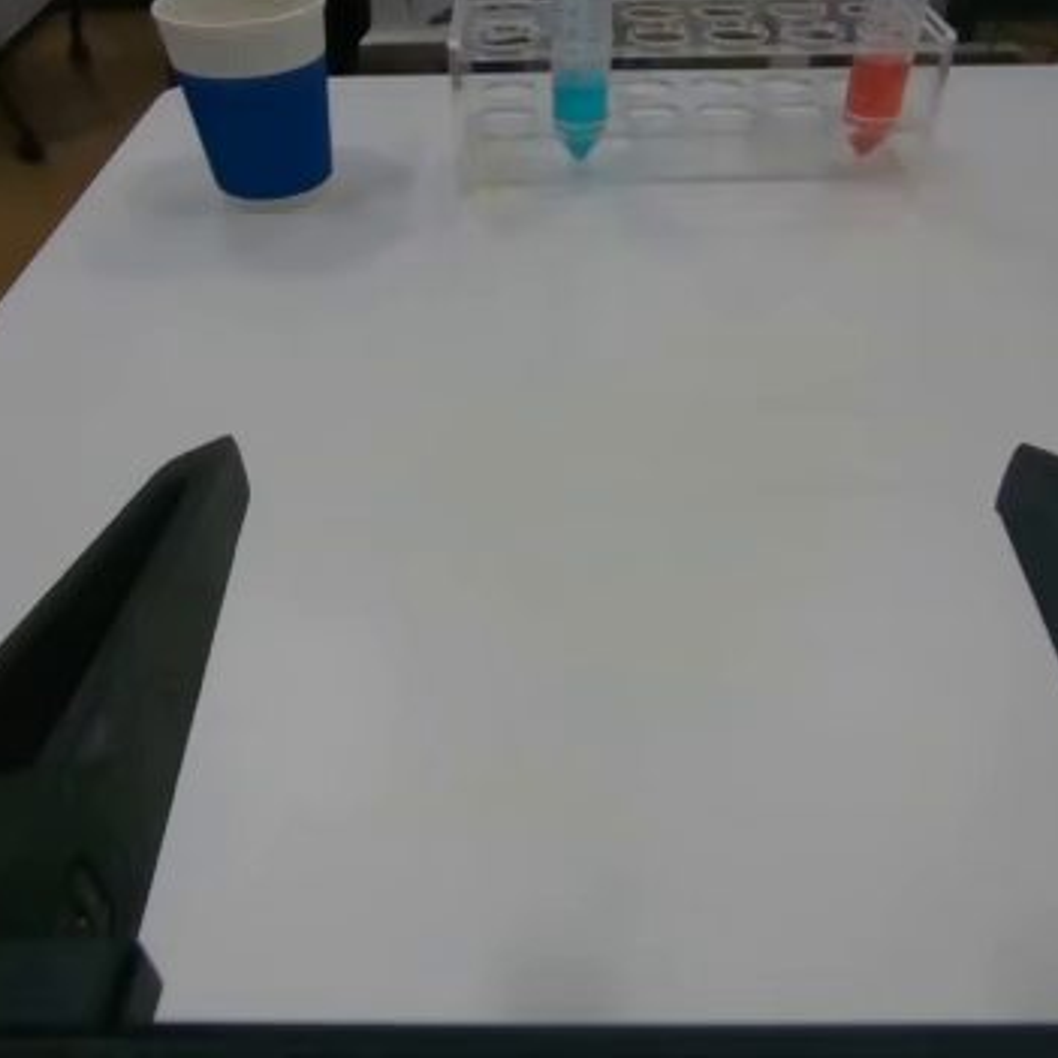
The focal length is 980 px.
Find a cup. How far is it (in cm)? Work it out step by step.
Position in the image: (239, 22)
Opposite edges: (185, 91), (327, 85)
Size in the image = √((327 − 185)² + (91 − 85)²) = 142 px
Physical size ≈ 6.4 cm
Distance = focal length × physical size ÷ size in the image = 980 × 6.4 ÷ 142 = 44.2 cm
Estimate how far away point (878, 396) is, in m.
0.368
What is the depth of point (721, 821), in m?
0.243
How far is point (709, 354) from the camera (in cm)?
38.8
